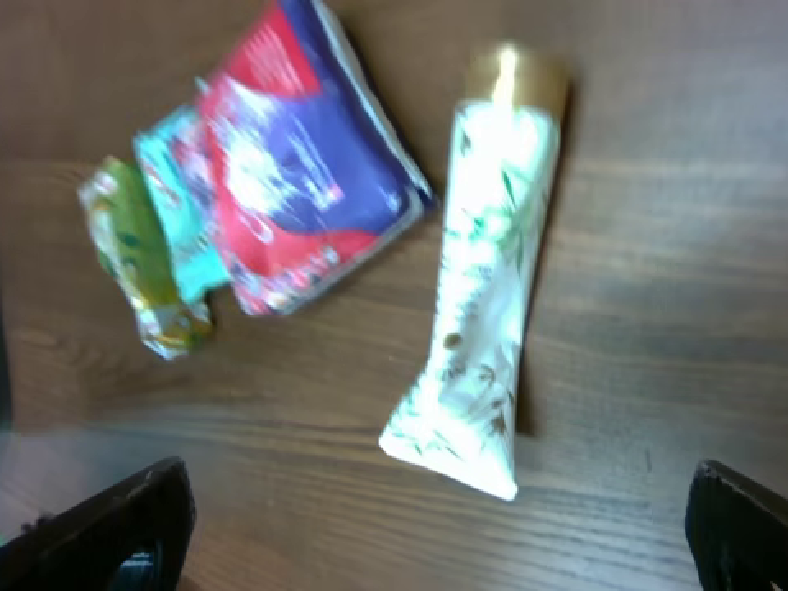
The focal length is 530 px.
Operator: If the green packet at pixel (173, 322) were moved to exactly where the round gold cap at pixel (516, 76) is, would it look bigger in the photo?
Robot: Yes.
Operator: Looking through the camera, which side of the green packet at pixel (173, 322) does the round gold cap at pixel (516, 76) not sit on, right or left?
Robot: Left.
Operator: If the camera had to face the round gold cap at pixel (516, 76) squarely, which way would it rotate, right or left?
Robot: Right.
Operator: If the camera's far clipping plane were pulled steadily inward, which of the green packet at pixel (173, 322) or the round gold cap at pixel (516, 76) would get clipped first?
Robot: The green packet.
